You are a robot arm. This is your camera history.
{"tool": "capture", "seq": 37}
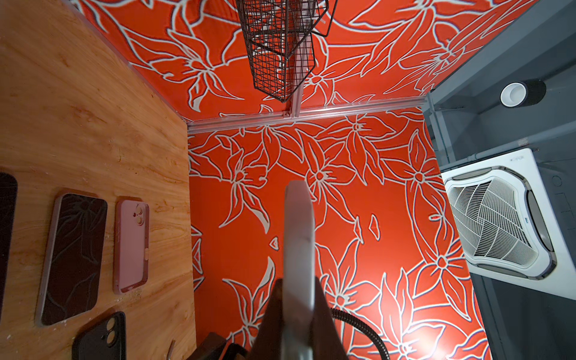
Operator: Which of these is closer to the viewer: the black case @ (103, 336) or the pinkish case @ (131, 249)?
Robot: the black case
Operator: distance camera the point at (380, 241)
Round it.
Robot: approximately 73 centimetres
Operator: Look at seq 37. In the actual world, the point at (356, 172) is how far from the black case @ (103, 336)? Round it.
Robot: approximately 75 centimetres
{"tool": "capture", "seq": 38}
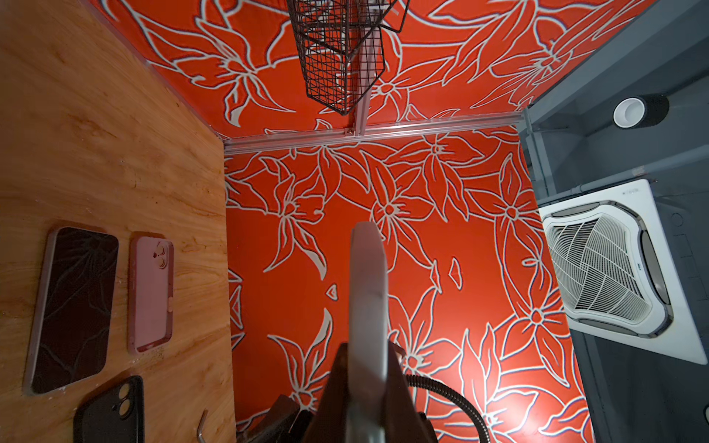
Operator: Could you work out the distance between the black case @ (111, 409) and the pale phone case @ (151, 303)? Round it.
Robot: approximately 12 centimetres
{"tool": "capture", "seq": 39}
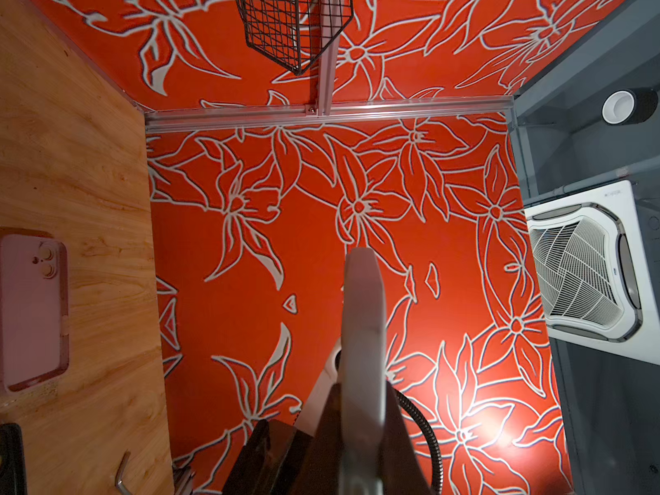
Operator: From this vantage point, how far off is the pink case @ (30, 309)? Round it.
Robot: approximately 33 centimetres
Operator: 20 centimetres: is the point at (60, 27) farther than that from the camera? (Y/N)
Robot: Y
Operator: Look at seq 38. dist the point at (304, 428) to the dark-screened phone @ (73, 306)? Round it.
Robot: approximately 27 centimetres
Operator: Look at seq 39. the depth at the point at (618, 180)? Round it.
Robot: approximately 142 centimetres
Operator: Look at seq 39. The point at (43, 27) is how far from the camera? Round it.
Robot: approximately 39 centimetres
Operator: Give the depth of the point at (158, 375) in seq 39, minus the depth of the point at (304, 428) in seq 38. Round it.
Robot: 35 centimetres
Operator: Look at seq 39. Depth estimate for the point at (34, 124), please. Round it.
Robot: approximately 36 centimetres
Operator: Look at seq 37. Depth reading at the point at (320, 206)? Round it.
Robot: approximately 75 centimetres
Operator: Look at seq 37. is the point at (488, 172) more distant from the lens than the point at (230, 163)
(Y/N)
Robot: Y
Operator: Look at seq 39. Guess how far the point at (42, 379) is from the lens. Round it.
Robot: approximately 34 centimetres
